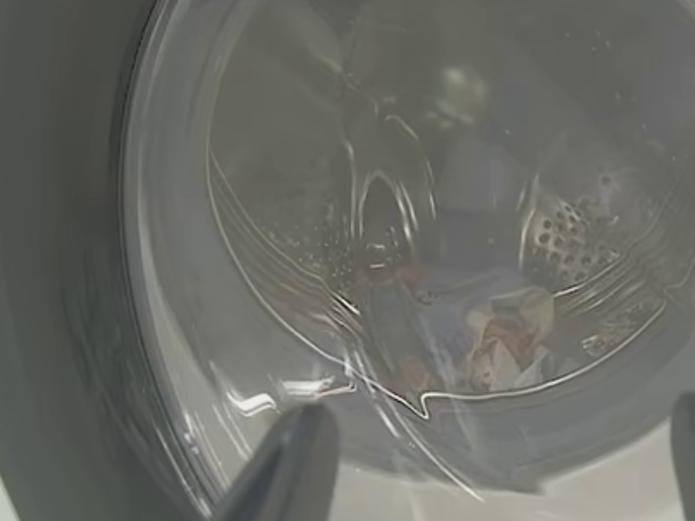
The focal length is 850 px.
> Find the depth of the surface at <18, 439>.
Around 40.6 centimeters
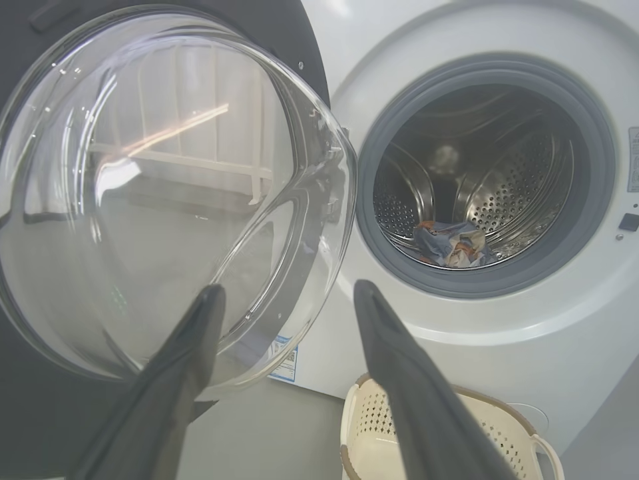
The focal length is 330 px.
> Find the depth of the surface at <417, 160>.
Around 70.6 centimeters
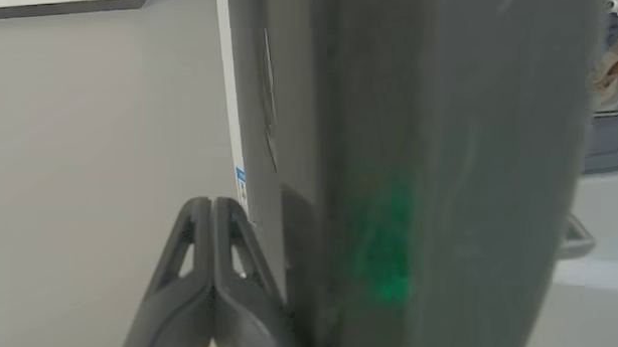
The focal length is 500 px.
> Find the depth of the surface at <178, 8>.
Around 155.9 centimeters
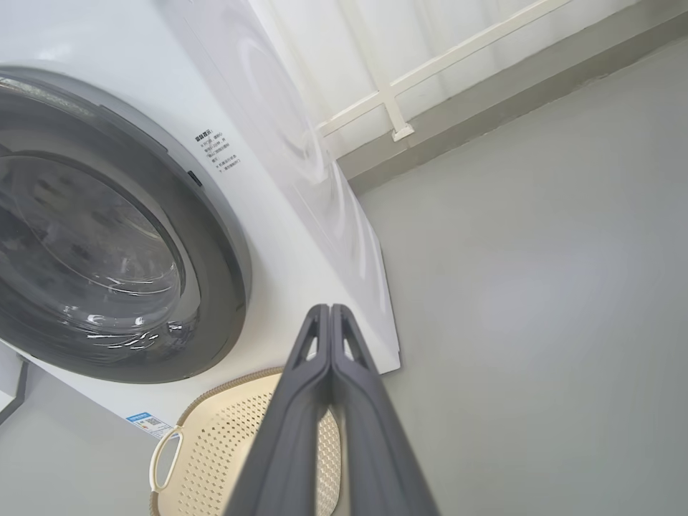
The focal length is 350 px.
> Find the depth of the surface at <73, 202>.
Around 39.9 centimeters
